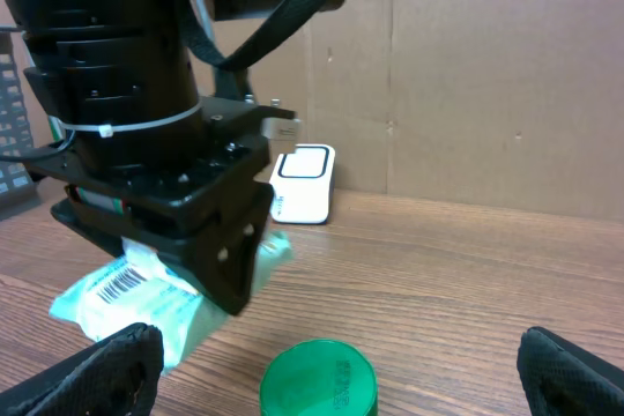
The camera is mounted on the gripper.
Measured left/right from the fingertips, the teal packet at (132, 292) sits 104 mm left.
Ignoring sideways offset, the teal packet at (132, 292) is ahead of the fingertips along the gripper's axis by 77 mm.
